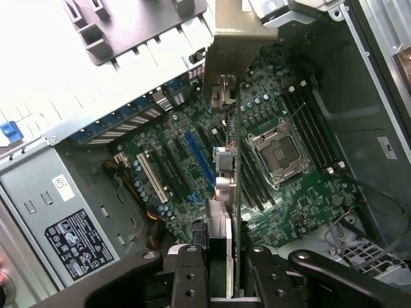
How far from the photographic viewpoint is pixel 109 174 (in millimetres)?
357

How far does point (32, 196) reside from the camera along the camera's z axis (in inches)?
10.20

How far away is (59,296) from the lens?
0.076m

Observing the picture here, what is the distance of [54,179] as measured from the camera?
258mm

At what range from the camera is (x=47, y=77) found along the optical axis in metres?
0.410

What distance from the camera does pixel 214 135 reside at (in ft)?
1.319

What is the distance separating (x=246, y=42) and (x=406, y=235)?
0.401 meters

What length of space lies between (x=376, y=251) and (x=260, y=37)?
0.440 meters

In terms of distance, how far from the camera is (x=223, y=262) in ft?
0.383

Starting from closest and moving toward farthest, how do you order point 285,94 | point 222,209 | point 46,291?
point 222,209
point 285,94
point 46,291

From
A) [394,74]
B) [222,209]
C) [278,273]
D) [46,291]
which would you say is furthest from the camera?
[46,291]

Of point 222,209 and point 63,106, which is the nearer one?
point 222,209

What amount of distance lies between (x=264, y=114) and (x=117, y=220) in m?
0.264

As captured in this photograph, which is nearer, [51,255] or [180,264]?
[180,264]

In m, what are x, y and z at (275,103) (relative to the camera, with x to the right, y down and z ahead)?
(0.113, -0.087, 0.403)

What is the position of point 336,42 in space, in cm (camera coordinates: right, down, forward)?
(15.1, -13.1, 28.6)

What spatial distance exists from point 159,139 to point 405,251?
16.18 inches

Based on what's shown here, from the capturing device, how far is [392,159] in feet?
1.009

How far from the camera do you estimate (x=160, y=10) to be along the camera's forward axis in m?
0.402

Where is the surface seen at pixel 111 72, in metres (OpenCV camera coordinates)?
(-0.152, -0.138, 0.411)

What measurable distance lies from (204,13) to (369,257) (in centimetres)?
46.9

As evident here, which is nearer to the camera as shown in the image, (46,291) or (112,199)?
(112,199)

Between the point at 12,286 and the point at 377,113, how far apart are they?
1.998ft
